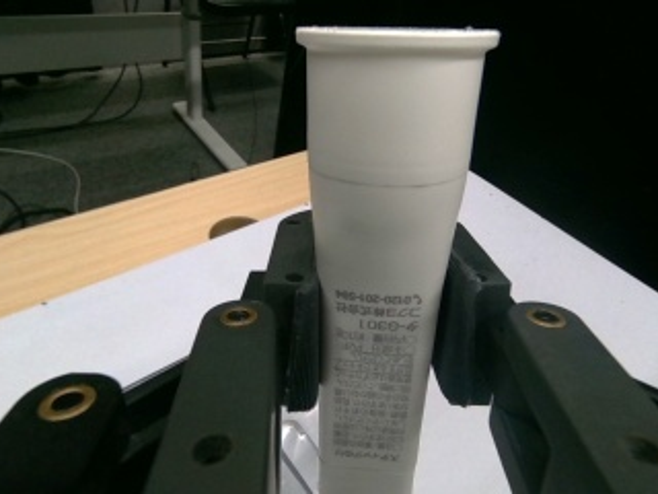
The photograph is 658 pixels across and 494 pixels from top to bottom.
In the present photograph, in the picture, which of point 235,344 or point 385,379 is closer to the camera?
point 235,344

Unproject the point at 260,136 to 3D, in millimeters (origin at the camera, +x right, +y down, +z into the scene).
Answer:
(-257, -413, 1681)

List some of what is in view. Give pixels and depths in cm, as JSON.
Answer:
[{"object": "white tube", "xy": [393, 256], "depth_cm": 7.8}]

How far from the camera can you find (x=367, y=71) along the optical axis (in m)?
0.065

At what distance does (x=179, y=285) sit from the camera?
296 millimetres

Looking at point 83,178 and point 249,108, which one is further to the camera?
point 249,108

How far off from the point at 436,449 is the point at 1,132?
1.688 meters

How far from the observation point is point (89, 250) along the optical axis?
335 mm

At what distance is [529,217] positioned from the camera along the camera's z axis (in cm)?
42.2

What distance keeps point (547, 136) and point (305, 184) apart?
332 mm

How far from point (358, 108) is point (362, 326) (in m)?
0.040

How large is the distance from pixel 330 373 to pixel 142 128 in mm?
1695

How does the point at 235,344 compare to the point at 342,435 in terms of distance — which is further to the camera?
the point at 342,435

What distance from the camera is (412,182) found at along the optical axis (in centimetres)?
7.2

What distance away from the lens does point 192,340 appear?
26.7 cm

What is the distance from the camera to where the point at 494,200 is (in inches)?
17.02

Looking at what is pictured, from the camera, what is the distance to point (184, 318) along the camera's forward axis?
0.911ft

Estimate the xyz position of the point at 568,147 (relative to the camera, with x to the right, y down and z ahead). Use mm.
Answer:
(296, -123, 542)
